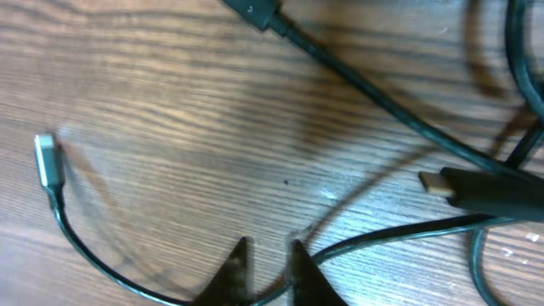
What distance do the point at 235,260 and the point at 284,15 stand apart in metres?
0.083

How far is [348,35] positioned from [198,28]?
0.058 m

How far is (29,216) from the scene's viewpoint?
0.667ft

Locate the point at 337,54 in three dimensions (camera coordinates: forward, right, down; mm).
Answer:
(99, 23, -35)

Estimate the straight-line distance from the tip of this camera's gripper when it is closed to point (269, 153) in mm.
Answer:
44

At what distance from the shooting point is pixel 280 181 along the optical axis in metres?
0.128

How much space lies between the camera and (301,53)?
0.102 m

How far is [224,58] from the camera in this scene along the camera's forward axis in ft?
0.364

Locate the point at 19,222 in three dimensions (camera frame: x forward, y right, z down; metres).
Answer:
(0.211, -0.195, 0.053)

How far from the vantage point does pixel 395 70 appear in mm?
95

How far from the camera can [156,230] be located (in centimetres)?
16.8

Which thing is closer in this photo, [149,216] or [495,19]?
[495,19]

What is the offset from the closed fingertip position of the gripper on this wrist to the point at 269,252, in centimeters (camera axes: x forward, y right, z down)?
(5.4, -0.1, 1.9)

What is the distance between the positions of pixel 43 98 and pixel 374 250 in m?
0.190

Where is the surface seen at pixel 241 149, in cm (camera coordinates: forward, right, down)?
(12.7, -1.4, -0.2)

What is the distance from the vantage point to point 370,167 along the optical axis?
11.3cm

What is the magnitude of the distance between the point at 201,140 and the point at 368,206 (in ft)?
0.269

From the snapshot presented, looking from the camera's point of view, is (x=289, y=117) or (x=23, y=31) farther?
(x=23, y=31)

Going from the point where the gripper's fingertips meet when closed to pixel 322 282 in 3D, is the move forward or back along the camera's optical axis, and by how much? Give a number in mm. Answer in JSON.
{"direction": "back", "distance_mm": 32}

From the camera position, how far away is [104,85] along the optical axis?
134 mm

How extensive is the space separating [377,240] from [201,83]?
10.6 centimetres

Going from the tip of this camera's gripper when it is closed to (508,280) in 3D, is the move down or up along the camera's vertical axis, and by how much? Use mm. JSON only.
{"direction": "down", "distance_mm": 20}

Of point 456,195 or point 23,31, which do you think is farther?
point 23,31

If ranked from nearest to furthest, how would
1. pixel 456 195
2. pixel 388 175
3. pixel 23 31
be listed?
1. pixel 456 195
2. pixel 388 175
3. pixel 23 31

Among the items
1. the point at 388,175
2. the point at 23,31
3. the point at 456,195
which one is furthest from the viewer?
the point at 23,31

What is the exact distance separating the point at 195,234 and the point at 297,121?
0.093 meters

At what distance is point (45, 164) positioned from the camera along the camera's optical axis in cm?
15.7
